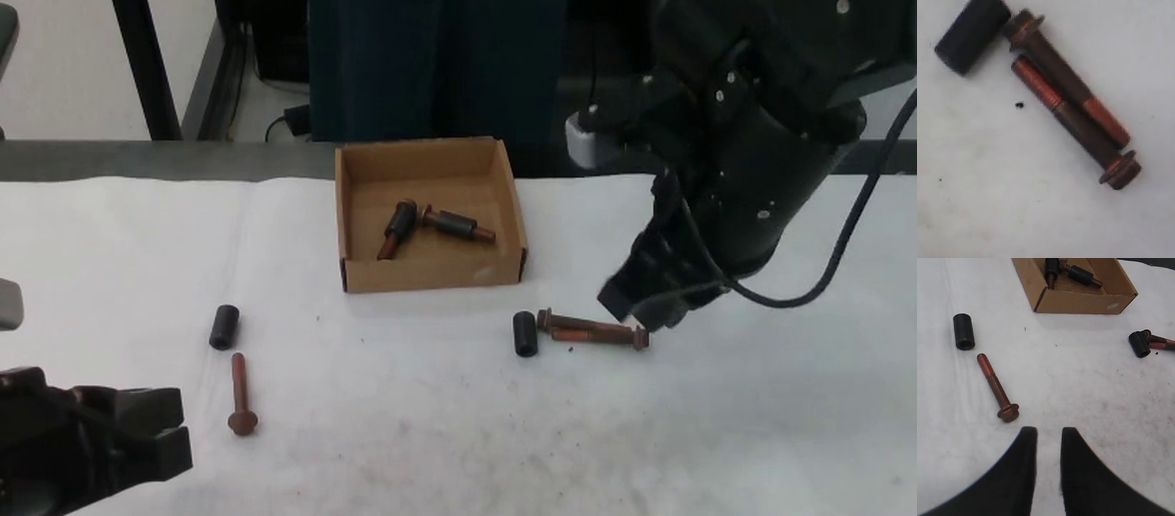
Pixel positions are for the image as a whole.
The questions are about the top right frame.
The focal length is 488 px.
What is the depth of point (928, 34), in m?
0.224
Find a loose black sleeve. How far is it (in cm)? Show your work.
Location: (971, 31)
Endpoints: (956, 18), (989, 44)
Size in the image = √((989 − 956)² + (44 − 18)²) = 42 px
True size ≈ 1.8 cm
Distance = focal length × true size ÷ size in the image = 488 × 1.8 ÷ 42 = 20.9 cm
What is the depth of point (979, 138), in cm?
22.8
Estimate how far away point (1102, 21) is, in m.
0.223
